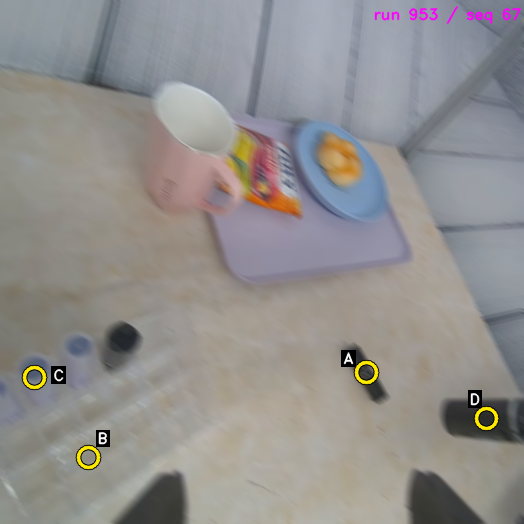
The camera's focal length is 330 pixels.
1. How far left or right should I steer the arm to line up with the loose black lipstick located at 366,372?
right: 104mm
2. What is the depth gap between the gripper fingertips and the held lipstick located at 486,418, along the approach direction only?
55mm
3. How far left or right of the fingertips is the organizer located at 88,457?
left: 161mm
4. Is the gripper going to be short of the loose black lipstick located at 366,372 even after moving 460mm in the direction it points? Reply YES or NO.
NO
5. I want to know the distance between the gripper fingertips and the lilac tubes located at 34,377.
174mm
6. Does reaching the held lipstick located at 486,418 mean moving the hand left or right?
right
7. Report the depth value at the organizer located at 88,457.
269mm
